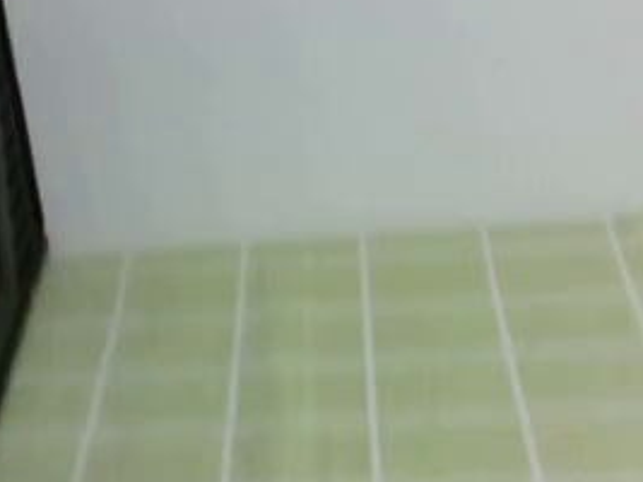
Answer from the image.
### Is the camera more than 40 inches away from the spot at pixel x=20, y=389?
Nope.

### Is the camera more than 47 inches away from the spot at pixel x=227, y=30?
Nope.

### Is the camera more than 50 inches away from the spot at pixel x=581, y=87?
Nope.

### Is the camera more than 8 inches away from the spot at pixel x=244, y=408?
Yep.

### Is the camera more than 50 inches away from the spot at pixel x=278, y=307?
Nope.

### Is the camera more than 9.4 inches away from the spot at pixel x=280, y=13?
Yep.

